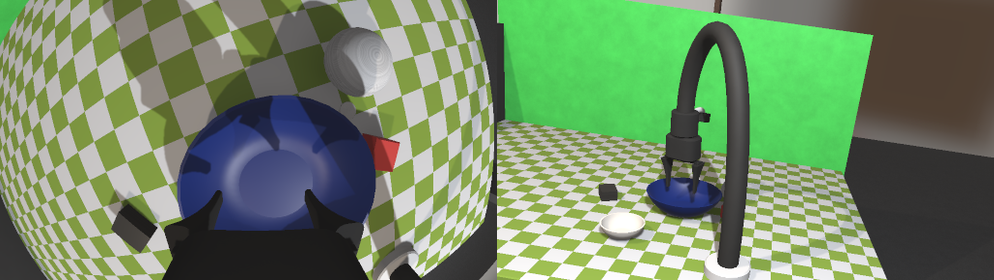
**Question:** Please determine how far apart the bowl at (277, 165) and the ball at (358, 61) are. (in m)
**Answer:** Approximately 0.127 meters.

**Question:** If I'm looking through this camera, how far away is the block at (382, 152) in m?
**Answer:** Depth: 0.173 meters.

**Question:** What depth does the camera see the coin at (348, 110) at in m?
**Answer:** Somewhere near 0.198 meters.

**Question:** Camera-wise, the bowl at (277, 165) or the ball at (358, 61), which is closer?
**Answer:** The ball is nearer.

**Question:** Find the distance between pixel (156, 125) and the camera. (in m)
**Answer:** Pixel (156, 125) sits about 0.209 meters away.

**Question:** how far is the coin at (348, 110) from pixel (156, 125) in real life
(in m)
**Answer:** I get 0.209 meters.

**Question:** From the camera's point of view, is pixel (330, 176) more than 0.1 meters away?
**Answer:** Yes.

